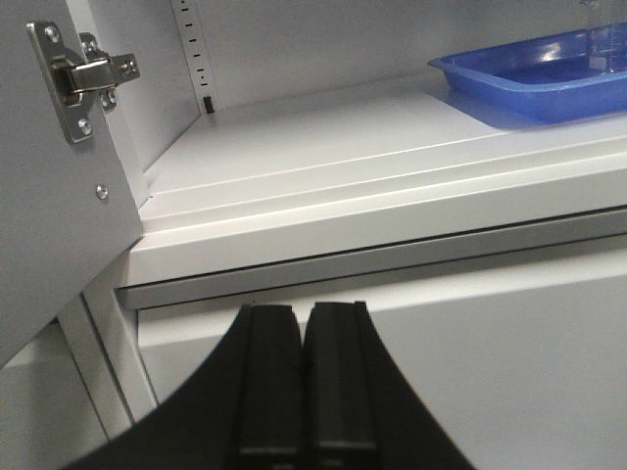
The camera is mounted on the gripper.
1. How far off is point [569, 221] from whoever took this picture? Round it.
29 cm
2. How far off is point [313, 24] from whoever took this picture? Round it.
66 cm
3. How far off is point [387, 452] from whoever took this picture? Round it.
7 cm
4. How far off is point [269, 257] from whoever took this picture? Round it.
30 cm
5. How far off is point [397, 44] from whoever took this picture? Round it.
68 cm
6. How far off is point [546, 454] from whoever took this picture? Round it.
34 cm
